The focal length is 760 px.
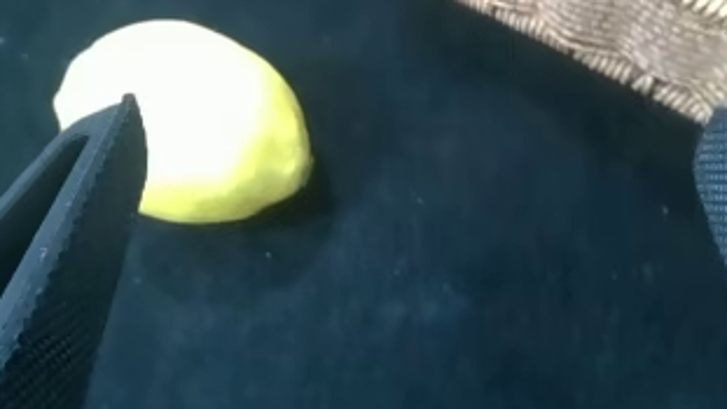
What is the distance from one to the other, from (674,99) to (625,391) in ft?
0.311

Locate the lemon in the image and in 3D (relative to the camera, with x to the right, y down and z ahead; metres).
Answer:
(197, 125), at (-0.051, -0.025, 0.233)

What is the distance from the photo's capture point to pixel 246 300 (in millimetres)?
265

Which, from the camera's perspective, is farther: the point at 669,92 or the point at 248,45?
the point at 248,45

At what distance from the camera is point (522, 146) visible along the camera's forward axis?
0.258m

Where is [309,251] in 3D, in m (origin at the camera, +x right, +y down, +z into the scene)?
(-0.019, 0.016, 0.265)

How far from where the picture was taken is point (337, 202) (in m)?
0.269

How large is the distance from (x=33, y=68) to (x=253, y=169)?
147 millimetres

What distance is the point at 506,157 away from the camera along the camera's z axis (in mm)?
259

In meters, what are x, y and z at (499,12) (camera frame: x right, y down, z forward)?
(0.049, -0.069, 0.271)

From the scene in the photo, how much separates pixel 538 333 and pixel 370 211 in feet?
0.228

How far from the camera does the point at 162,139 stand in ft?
0.769

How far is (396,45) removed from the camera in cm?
28.4

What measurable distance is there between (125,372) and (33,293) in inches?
7.58

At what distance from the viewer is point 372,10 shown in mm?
291

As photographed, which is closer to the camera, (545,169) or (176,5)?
(545,169)

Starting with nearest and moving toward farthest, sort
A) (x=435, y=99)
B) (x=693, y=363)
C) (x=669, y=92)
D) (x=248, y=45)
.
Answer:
(x=693, y=363), (x=669, y=92), (x=435, y=99), (x=248, y=45)

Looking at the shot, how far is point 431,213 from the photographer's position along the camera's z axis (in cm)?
25.9
